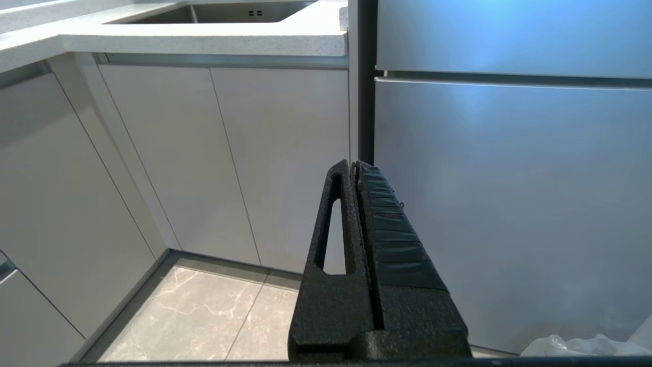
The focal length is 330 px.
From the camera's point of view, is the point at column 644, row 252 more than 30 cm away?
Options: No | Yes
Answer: Yes
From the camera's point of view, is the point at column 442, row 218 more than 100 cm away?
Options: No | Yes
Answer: No
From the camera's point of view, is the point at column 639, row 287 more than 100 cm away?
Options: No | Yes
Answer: No
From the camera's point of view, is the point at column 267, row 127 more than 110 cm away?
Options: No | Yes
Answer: No
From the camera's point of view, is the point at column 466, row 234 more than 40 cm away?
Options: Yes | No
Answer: Yes
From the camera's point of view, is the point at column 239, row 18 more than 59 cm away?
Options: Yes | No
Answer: Yes
